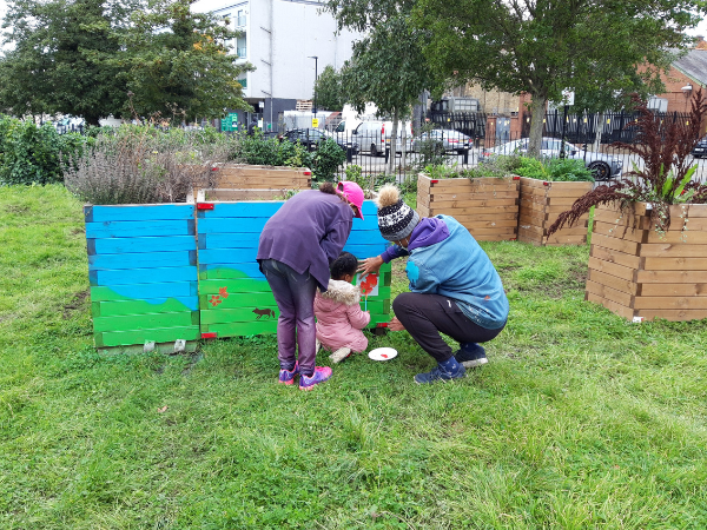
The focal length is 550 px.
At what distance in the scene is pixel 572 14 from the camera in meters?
12.4

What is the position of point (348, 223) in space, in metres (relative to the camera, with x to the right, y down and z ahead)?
(-0.04, -0.30, 3.96)

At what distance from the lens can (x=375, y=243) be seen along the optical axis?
4586 millimetres

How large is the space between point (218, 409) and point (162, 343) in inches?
47.1

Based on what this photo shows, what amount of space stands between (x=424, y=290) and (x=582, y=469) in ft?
4.71

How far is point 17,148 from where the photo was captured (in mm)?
13542

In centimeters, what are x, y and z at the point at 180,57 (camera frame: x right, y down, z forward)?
(-649, -781, 2058)

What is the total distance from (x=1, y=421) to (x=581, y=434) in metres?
3.40

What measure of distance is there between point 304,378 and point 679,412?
237cm

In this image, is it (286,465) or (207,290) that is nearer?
(286,465)

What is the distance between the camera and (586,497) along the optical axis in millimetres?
2564

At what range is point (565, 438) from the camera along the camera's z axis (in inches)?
120

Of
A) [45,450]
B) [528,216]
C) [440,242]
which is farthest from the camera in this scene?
[528,216]

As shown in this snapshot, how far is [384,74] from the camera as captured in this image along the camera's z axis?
15.5 m

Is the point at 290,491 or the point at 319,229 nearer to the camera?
the point at 290,491

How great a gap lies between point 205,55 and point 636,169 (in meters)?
19.7

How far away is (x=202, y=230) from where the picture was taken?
14.0 ft

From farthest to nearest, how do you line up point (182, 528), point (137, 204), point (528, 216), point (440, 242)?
1. point (528, 216)
2. point (137, 204)
3. point (440, 242)
4. point (182, 528)

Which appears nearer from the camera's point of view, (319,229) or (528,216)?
(319,229)

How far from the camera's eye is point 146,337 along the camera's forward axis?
4.32 m

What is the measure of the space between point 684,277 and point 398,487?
3650mm

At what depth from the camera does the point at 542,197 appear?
320 inches

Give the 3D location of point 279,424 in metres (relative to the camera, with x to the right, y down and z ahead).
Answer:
(-0.44, 0.94, 3.25)
